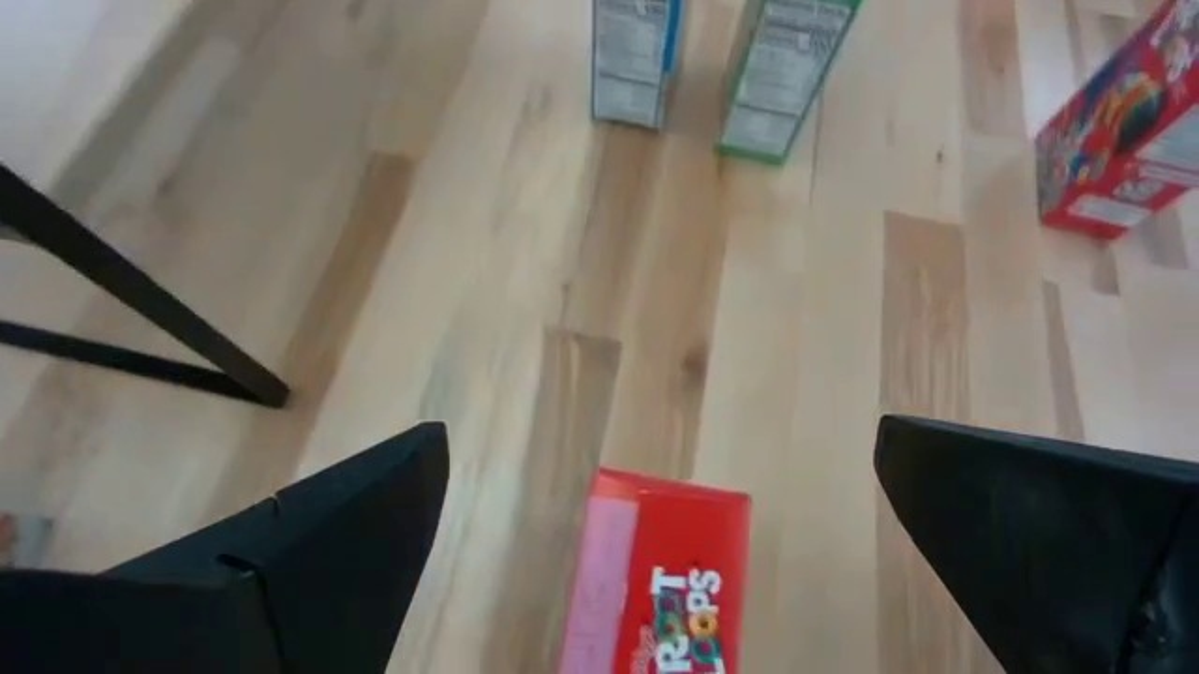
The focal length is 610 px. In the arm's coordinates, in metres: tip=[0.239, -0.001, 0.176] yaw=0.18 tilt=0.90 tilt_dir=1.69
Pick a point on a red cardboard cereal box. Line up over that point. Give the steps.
Red cardboard cereal box: pixel (660, 577)
Going straight down, the gripper lands at: (622, 545)
Offset right in the image ≈ 0.011 m
Offset up in the image ≈ -0.009 m
Image right, in the arm's axes = (cos(yaw), sin(yaw)) = (cos(0.18), sin(0.18)) = (0.984, 0.179)
Image up, in the arm's axes = (-sin(yaw), cos(yaw)) = (-0.179, 0.984)
Move = offset right × image right + offset up × image up = 0.011 × (0.984, 0.179) + (-0.009) × (-0.179, 0.984) = (0.012, -0.007) m
Goal = tip + move = (0.239, -0.001) + (0.012, -0.007) = (0.251, -0.008) m
Distance to move = √(0.012² + (-0.007)²) = 0.014 m
Already lined up (within 0.02 m)? 0.014 < 0.02, so yes
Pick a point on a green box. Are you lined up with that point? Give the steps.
Green box: pixel (793, 30)
Going straight down, the gripper lands at: (622, 545)
Offset right in the image ≈ 0.084 m
Offset up in the image ≈ 0.233 m
Image right, in the arm's axes = (cos(yaw), sin(yaw)) = (cos(0.18), sin(0.18)) = (0.984, 0.179)
Image up, in the arm's axes = (-sin(yaw), cos(yaw)) = (-0.179, 0.984)
Move = offset right × image right + offset up × image up = 0.084 × (0.984, 0.179) + 0.233 × (-0.179, 0.984) = (0.041, 0.244) m
Goal = tip + move = (0.239, -0.001) + (0.041, 0.244) = (0.280, 0.243) m
Distance to move = √(0.041² + 0.244²) = 0.247 m
Lined up (within 0.02 m)? 0.247 ≥ 0.02, so no
